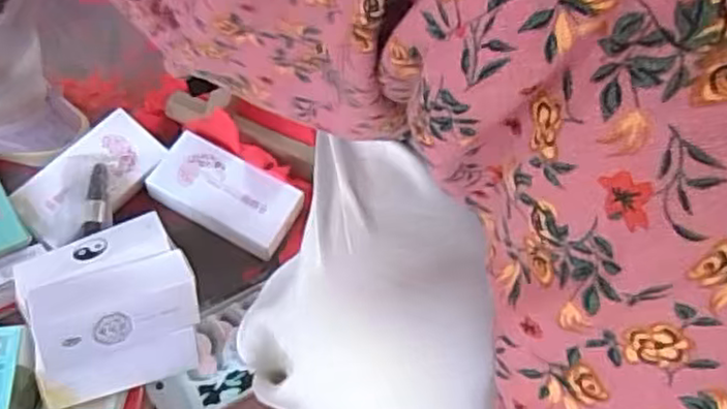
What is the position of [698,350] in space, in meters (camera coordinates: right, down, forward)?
(0.075, 0.032, 0.160)

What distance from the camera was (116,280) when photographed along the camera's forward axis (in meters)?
0.60

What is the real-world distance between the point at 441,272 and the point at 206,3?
0.13m

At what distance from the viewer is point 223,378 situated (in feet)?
2.20

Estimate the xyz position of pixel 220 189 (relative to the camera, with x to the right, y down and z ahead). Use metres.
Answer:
(-0.149, -0.017, 0.726)

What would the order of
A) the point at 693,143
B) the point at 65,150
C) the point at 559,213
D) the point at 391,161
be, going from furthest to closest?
the point at 65,150
the point at 391,161
the point at 559,213
the point at 693,143

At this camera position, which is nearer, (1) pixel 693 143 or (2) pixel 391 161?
(1) pixel 693 143

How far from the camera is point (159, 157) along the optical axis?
2.406ft

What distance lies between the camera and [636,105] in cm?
12.8

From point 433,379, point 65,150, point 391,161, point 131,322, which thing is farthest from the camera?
point 65,150

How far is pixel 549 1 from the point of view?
12.8 cm

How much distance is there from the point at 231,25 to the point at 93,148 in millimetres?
528

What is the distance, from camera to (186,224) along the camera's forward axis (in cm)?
73.6

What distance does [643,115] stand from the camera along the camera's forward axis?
0.423 feet

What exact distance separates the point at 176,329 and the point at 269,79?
0.38 m

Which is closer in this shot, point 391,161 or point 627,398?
point 627,398

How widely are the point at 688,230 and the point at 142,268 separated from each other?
21.36 inches

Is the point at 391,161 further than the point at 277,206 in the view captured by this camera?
No

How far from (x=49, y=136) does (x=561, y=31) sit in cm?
70.3

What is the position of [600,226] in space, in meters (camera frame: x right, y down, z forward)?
(0.051, 0.005, 0.153)

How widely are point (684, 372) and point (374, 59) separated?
4.39 inches

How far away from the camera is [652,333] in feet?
0.53

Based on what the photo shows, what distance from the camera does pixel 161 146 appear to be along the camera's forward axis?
0.74 metres
